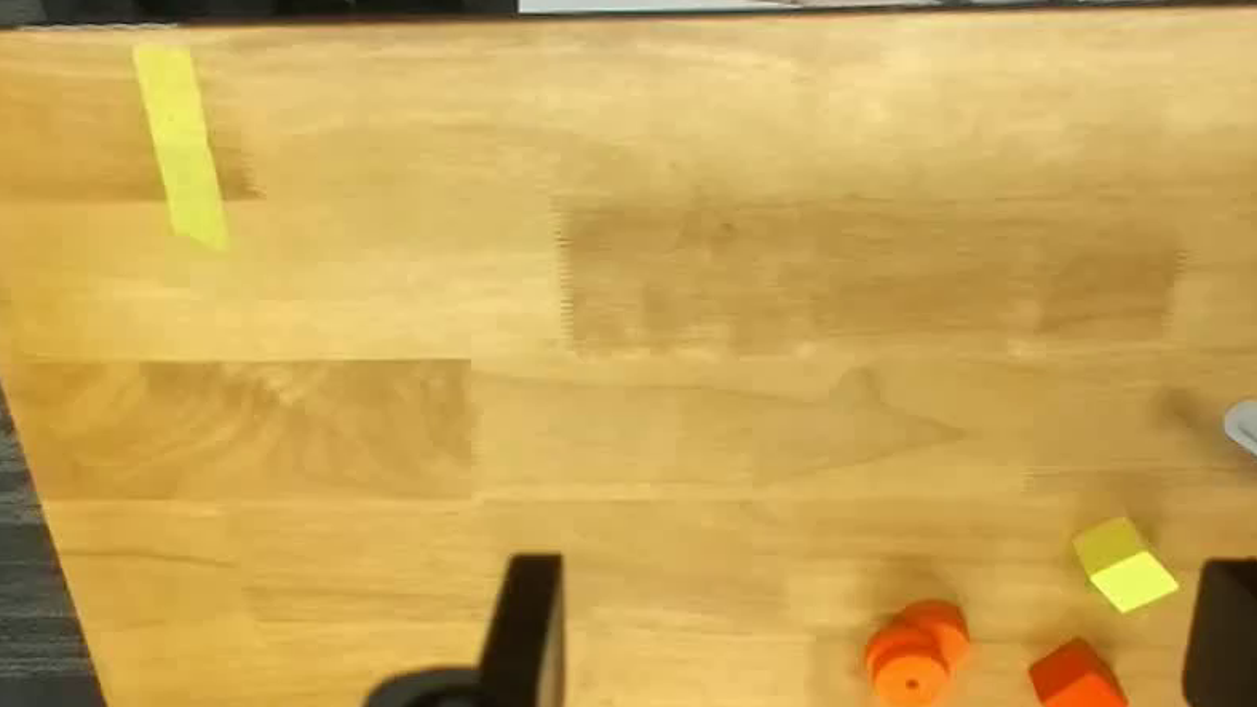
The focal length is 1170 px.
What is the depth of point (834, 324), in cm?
52.9
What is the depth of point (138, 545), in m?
0.616
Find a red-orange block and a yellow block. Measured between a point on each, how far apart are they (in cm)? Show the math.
Red-orange block: at (1078, 690), depth ≈ 58.5 cm
Yellow block: at (1130, 575), depth ≈ 54.7 cm
Offset across the image ≈ 6.2 cm
Depth offset = 58.5 - 54.7 = 3.8 cm
Distance = √(offset across the image² + depth offset²) = √(6.2² + 3.8²) = 7.3 cm
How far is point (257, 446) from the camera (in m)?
0.572
